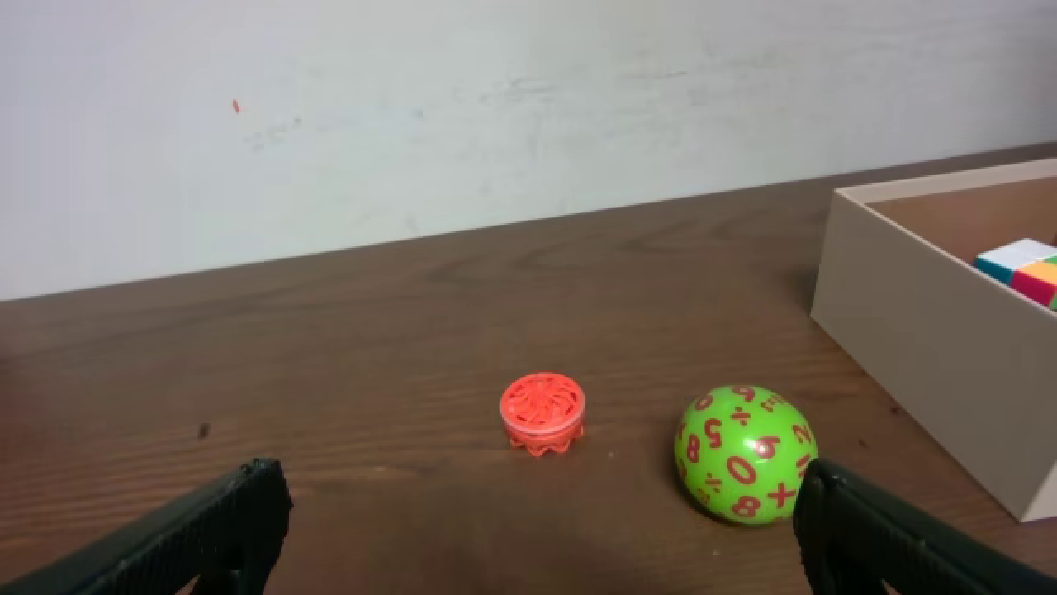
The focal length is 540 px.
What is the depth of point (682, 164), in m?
0.60
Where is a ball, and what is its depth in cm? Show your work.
Pixel: (747, 447)
Edge pixels: (715, 513), (769, 390)
Apparent span = √((769 − 715)² + (513 − 390)²) = 134 px
Actual span ≈ 6.2 cm
Distance from the camera = focal length × actual span ÷ apparent span = 540 × 6.2 ÷ 134 = 25.0 cm
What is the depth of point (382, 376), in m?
0.40
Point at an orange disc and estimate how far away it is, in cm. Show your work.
Pixel: (540, 404)
Edge pixels: (501, 414), (583, 414)
Apparent span = 583 − 501 = 82 px
Actual span ≈ 4.9 cm
Distance from the camera = focal length × actual span ÷ apparent span = 540 × 4.9 ÷ 82 = 32.3 cm
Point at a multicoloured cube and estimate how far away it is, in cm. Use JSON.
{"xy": [1018, 263], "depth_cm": 30.7}
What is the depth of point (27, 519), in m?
0.32
